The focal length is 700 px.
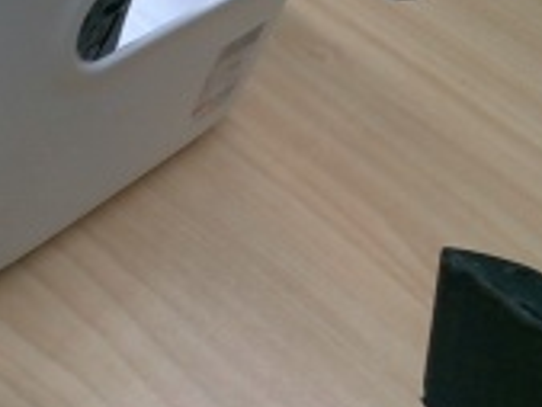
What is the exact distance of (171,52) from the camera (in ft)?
0.619

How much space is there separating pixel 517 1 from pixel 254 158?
0.732ft

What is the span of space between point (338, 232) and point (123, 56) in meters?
0.133

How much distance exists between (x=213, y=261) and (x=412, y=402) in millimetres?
82

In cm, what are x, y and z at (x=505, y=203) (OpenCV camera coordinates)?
(9.7, 0.1, 31.9)

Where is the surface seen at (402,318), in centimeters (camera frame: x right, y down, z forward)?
(4.6, 4.2, 26.2)

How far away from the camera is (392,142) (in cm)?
31.9

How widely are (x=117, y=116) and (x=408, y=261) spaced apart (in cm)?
13.8

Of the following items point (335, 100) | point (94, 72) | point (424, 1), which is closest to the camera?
point (94, 72)

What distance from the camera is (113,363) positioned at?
0.691ft

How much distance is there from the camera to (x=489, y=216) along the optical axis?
0.310m

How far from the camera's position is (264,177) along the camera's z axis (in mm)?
280

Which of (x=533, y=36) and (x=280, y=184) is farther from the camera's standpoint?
(x=533, y=36)

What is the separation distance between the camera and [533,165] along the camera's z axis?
342mm

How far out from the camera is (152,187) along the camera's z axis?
0.258m

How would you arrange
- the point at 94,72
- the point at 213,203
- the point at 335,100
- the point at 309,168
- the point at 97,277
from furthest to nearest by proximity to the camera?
1. the point at 335,100
2. the point at 309,168
3. the point at 213,203
4. the point at 97,277
5. the point at 94,72

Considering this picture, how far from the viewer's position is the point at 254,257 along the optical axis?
0.835ft

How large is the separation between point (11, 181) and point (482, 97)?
256 mm

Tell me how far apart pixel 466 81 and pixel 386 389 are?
18.1 cm

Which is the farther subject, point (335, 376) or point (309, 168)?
point (309, 168)

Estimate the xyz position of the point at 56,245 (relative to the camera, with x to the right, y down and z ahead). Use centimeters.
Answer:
(-7.3, 1.4, 22.8)

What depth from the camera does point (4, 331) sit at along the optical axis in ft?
0.667
